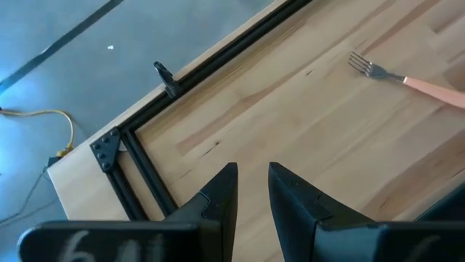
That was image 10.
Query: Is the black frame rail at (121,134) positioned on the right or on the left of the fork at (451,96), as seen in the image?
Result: Left.
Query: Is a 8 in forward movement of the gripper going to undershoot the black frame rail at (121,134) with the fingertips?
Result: Yes.
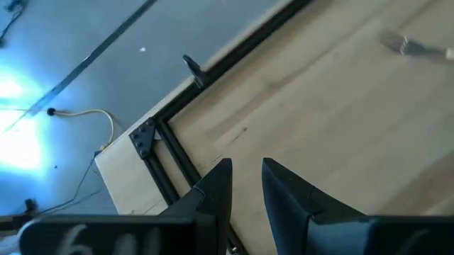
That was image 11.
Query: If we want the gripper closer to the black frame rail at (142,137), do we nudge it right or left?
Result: Left.
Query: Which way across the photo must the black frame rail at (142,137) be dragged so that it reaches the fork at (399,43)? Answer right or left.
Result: Right.
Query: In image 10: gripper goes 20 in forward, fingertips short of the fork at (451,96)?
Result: No.
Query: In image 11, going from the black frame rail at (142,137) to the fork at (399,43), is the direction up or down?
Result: Up.
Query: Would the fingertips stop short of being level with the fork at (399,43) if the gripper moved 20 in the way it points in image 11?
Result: No.
